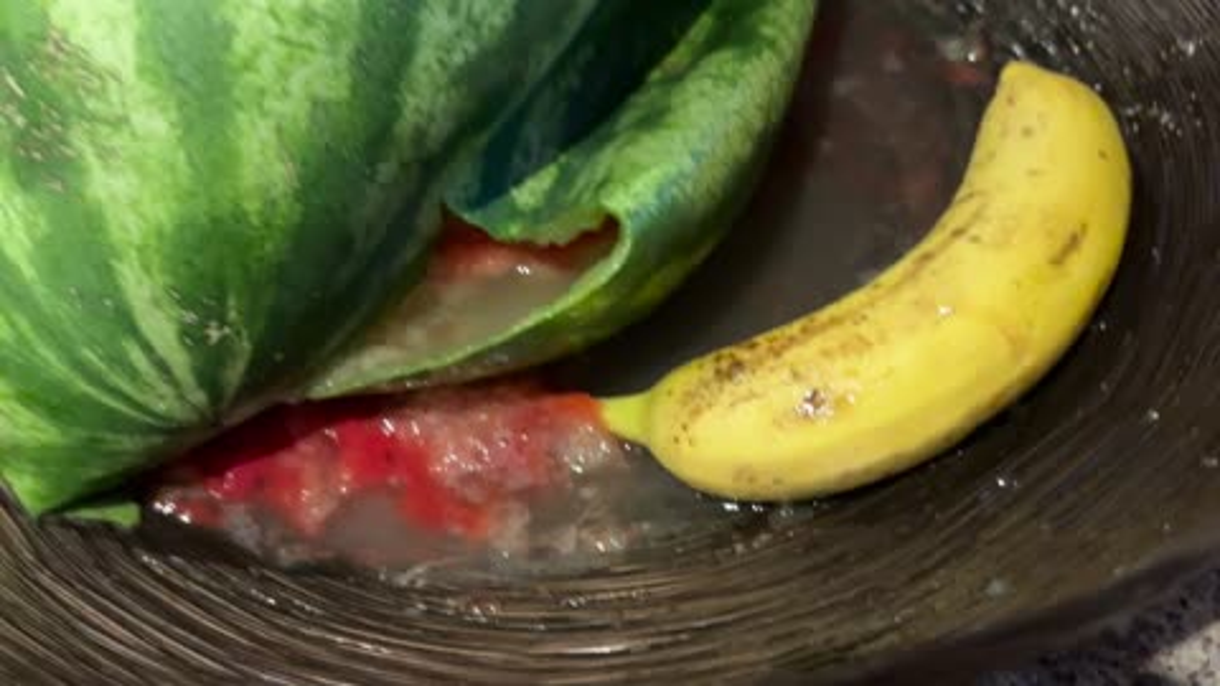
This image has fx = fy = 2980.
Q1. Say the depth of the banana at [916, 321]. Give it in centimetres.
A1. The distance from the camera to the banana at [916, 321] comes out to 81.8 cm.

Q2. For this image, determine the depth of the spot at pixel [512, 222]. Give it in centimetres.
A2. The camera is separated from the spot at pixel [512, 222] by 82.9 cm.

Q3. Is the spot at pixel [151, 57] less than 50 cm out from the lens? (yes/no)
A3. No.

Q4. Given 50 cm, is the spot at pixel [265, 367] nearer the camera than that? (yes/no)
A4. No.

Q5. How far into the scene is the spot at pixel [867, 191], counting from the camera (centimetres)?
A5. The photo places the spot at pixel [867, 191] at a depth of 90.4 cm.

